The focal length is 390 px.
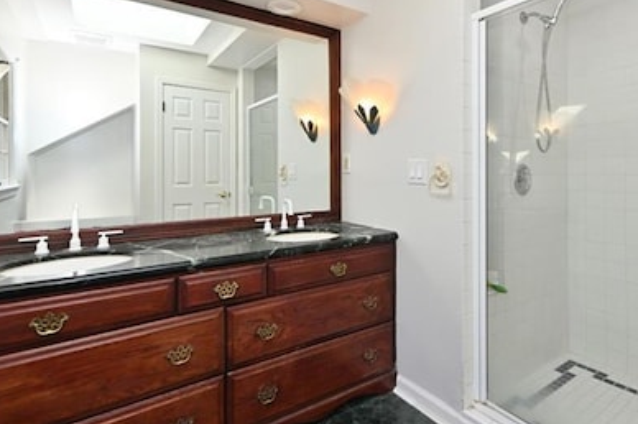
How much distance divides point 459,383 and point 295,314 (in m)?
0.86

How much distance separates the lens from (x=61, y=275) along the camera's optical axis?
4.55 ft

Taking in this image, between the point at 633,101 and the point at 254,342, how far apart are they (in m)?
2.26

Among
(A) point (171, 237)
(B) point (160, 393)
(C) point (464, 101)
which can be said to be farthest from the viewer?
(A) point (171, 237)

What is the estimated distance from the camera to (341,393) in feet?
6.56

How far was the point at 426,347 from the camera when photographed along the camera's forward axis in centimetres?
204

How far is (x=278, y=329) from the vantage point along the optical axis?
5.85ft

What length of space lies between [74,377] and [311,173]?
1.63m

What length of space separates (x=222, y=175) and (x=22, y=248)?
3.10ft

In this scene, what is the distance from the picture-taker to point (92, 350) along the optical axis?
55.0 inches

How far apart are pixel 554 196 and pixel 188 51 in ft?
7.37

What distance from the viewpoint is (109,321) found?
1.42 metres

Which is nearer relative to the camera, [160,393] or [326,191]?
[160,393]

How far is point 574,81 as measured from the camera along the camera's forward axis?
2.10 metres

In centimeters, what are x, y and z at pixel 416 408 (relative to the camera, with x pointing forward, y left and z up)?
(204, -52, -102)

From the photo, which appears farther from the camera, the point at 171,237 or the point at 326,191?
the point at 326,191

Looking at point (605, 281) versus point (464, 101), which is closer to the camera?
point (464, 101)

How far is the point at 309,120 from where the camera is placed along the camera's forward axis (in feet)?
8.42

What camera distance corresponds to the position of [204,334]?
1595 millimetres

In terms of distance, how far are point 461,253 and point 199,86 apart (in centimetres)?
165

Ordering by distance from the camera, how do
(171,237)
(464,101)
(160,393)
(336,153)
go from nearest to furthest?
(160,393)
(464,101)
(171,237)
(336,153)

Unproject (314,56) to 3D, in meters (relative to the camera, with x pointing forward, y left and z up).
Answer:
(2.56, 0.01, 1.03)

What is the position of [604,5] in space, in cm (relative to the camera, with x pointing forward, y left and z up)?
(183, -146, 105)
